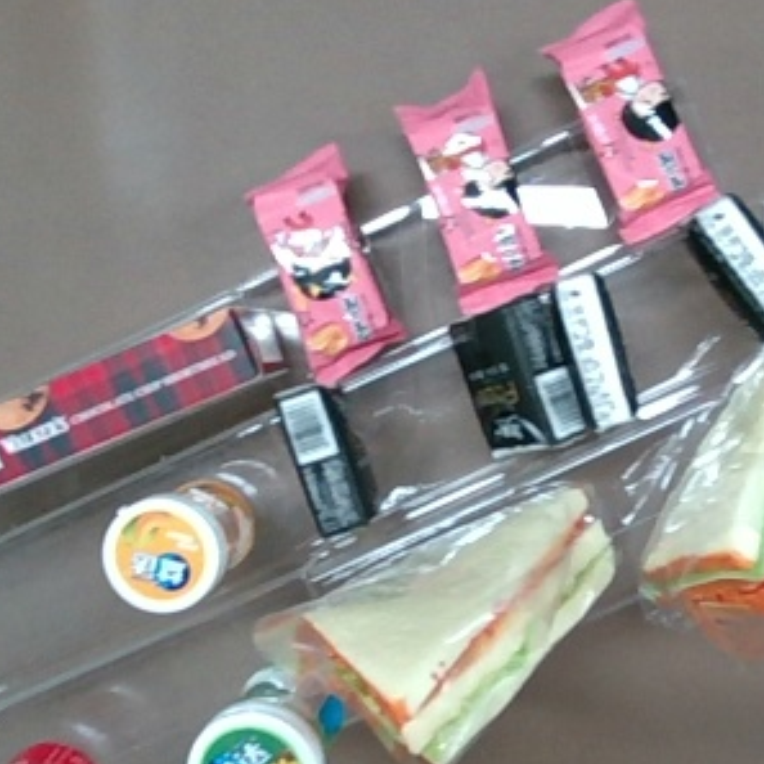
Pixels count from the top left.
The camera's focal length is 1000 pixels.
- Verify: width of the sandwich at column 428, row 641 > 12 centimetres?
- no
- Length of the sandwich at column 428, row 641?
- around 13.7 centimetres
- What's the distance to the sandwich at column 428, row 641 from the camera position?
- around 38.6 centimetres
